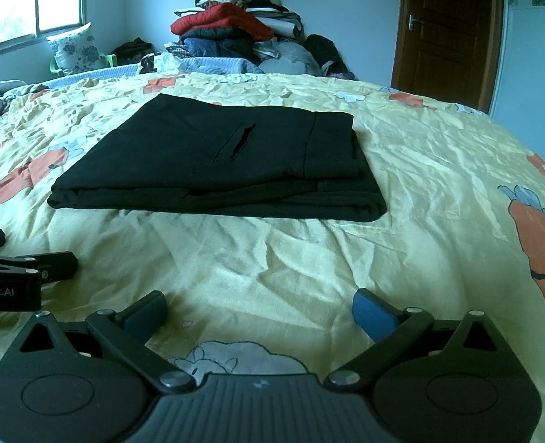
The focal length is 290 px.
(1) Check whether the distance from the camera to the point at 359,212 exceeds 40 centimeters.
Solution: nope
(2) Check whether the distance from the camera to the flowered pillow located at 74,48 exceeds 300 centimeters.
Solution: nope
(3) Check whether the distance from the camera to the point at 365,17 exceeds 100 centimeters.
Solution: yep
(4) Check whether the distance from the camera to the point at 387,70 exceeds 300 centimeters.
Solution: nope
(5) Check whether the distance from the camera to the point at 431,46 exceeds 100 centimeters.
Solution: yep
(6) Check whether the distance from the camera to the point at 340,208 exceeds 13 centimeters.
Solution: yep
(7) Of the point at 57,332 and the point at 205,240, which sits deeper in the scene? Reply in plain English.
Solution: That would be the point at 205,240.
